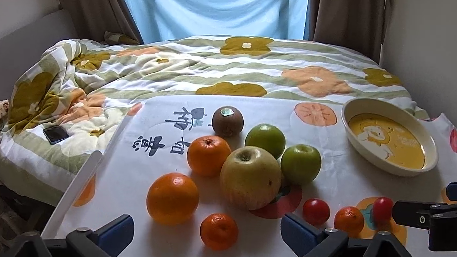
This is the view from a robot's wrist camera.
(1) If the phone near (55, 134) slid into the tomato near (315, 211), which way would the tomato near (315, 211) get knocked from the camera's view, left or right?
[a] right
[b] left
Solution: [a]
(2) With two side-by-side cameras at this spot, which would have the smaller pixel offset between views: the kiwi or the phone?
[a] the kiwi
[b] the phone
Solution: [b]
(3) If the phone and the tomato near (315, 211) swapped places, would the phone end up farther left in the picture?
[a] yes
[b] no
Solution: [b]
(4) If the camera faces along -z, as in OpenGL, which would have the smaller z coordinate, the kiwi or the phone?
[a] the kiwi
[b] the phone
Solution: [b]
